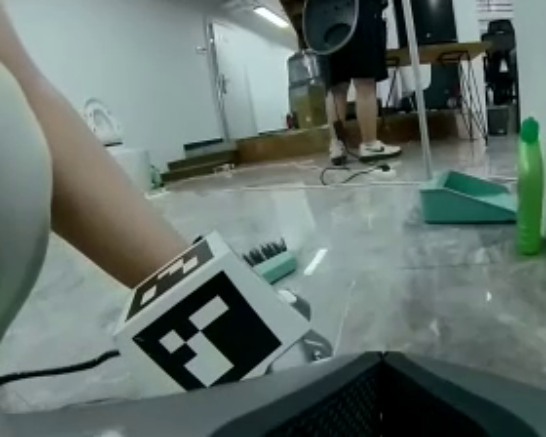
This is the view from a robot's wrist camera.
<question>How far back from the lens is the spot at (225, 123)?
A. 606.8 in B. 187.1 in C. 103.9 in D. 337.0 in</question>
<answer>B</answer>
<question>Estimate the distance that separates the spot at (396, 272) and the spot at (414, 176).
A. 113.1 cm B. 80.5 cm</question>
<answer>B</answer>
